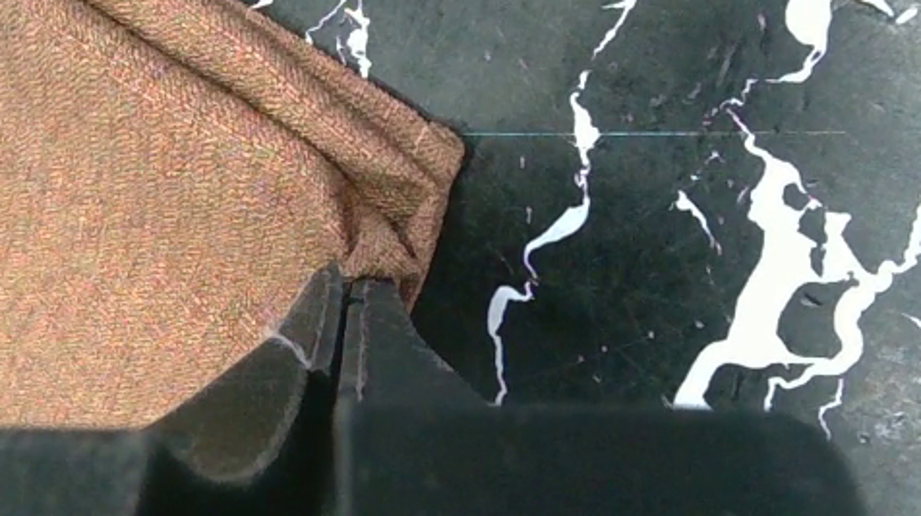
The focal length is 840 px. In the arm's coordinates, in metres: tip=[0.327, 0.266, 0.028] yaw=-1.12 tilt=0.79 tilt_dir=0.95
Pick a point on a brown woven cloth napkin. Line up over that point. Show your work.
Brown woven cloth napkin: at (0, 174)
Spot straight below the gripper: (378, 269)
Error right in the image ≈ -0.093 m
Error up in the image ≈ 0.013 m
Image right, in the arm's axes = (cos(yaw), sin(yaw)) = (cos(-1.12), sin(-1.12)) = (0.436, -0.900)
Image up, in the arm's axes = (-sin(yaw), cos(yaw)) = (0.900, 0.436)
Move = error right × image right + error up × image up = -0.093 × (0.436, -0.900) + 0.013 × (0.900, 0.436) = (-0.029, 0.089) m
Goal = tip + move = (0.327, 0.266) + (-0.029, 0.089) = (0.298, 0.355) m
Distance to move = √((-0.029)² + 0.089²) = 0.094 m
Lined up to begin with (within 0.02 m)? 0.094 ≥ 0.02, so no
